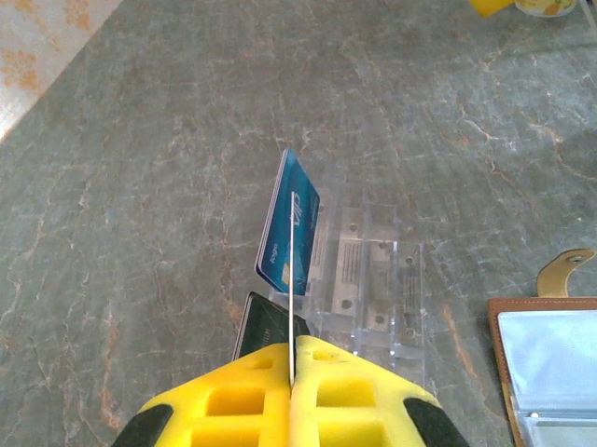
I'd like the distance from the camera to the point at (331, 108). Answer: It's 0.423 metres away.
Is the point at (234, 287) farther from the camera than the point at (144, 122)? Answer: no
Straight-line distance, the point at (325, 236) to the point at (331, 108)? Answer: 0.173 metres
